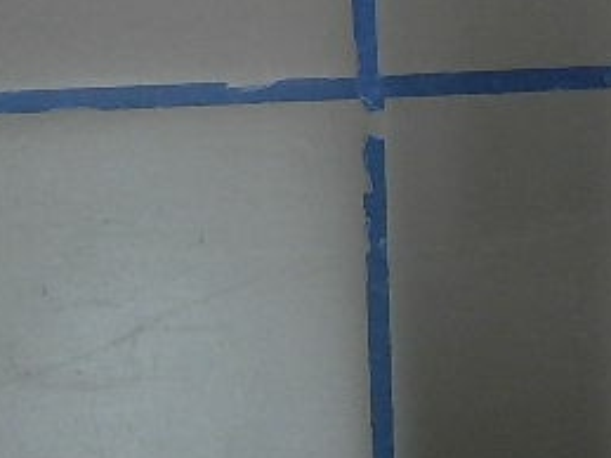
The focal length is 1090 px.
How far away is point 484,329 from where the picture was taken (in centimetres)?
49.2

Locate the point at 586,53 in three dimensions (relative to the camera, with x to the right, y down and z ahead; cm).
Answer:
(12.2, -7.6, 47.8)

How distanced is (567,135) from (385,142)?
79mm

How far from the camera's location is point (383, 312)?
1.613 ft

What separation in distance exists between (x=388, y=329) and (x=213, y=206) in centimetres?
9.6

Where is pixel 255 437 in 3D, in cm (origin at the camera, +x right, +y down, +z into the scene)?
(-2.3, 9.6, 49.9)

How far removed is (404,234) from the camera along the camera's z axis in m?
0.488

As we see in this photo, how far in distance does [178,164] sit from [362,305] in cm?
10.4

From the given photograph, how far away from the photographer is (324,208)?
1.600ft

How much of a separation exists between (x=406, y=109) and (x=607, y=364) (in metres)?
0.146

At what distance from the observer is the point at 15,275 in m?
0.494

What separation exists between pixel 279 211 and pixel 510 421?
0.464ft

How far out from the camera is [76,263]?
0.493 metres

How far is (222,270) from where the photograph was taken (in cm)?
49.1

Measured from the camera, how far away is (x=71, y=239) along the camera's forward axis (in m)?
0.492

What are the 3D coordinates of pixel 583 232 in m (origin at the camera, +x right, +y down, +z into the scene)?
(0.123, 0.002, 0.486)

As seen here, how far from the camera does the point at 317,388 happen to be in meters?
0.496

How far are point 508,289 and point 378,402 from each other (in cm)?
7.8
